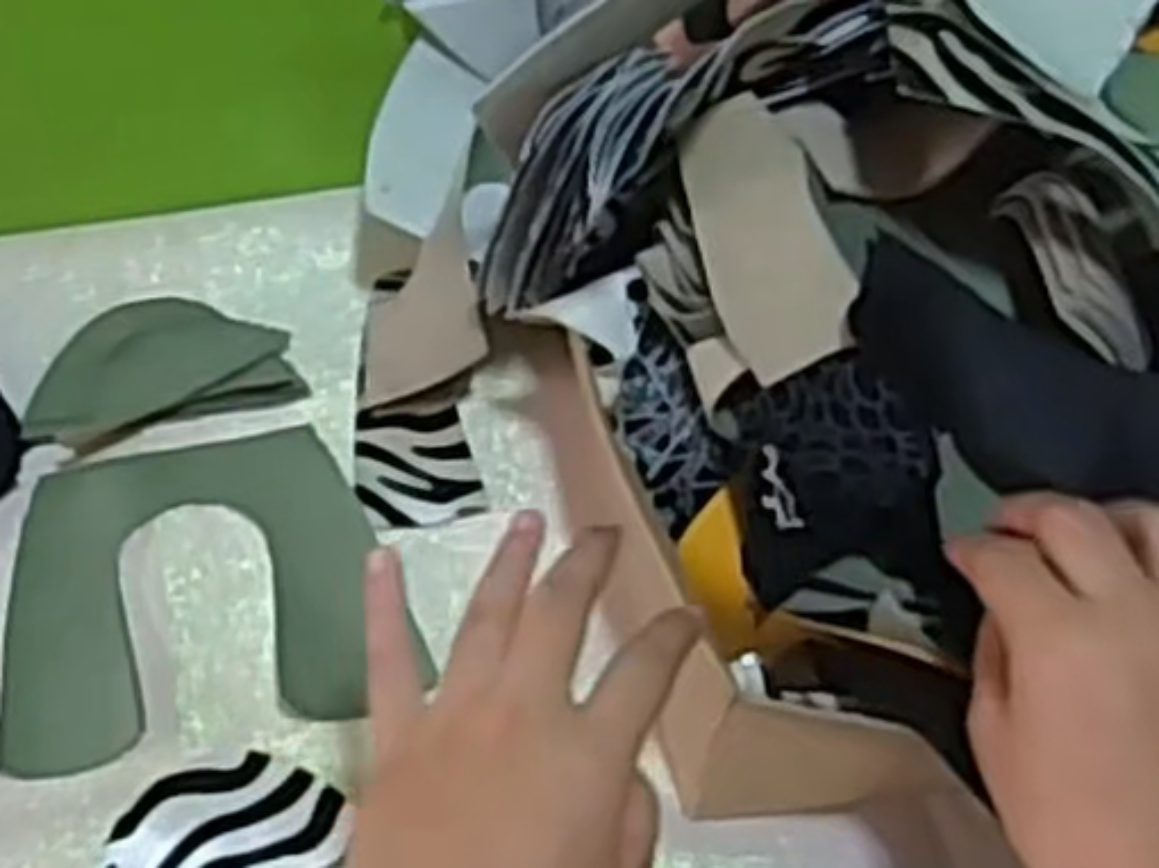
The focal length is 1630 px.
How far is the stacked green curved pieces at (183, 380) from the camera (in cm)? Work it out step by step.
Edge pixels: (26, 404), (290, 337)
Real size: about 11.4 cm
Apparent size = sqrt((290 - 26)^2 + (404 - 337)^2) = 272 px
Distance = focal length * real size / apparent size = 1630 * 11.4 / 272 = 68.3 cm
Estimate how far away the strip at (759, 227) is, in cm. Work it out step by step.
Edge pixels: (749, 96), (768, 385)
Real size: about 9.5 cm
Apparent size = sqrt((768 - 749)^2 + (385 - 96)^2) = 290 px
Distance = focal length * real size / apparent size = 1630 * 9.5 / 290 = 53.4 cm
